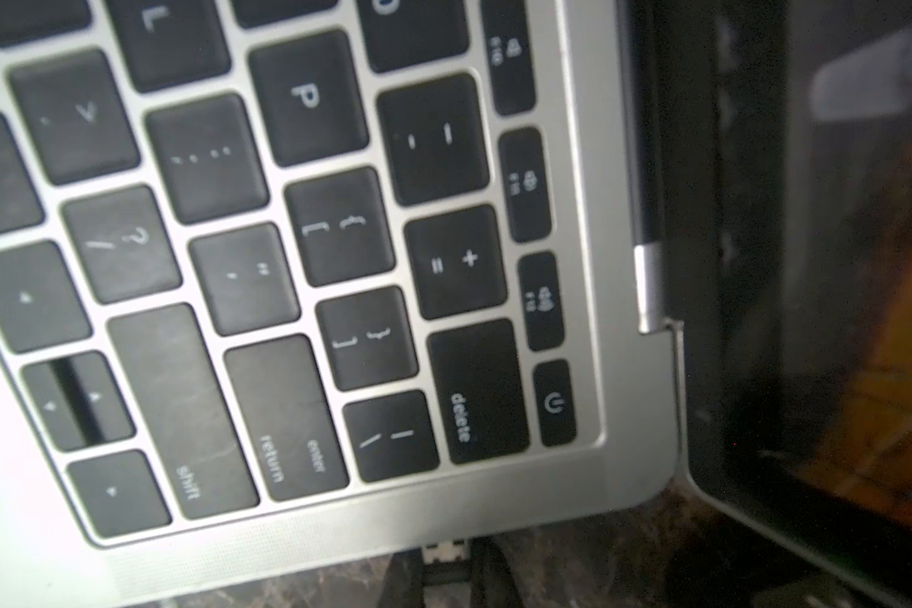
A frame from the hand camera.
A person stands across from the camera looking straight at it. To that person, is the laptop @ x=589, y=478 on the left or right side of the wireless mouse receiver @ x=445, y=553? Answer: left
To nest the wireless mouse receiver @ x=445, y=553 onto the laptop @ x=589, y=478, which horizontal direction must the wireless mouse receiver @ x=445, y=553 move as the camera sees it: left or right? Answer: right
